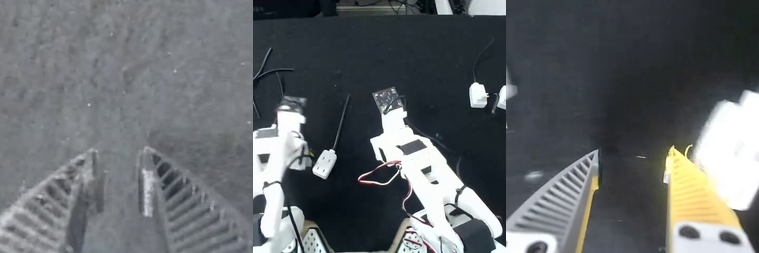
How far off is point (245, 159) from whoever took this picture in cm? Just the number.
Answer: 14.2
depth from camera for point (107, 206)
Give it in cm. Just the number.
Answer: 14.6
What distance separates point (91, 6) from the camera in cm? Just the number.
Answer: 14.5
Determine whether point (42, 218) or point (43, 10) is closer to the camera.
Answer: point (42, 218)
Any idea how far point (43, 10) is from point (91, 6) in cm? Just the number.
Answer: 1.6
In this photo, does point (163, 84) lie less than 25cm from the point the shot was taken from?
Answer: Yes
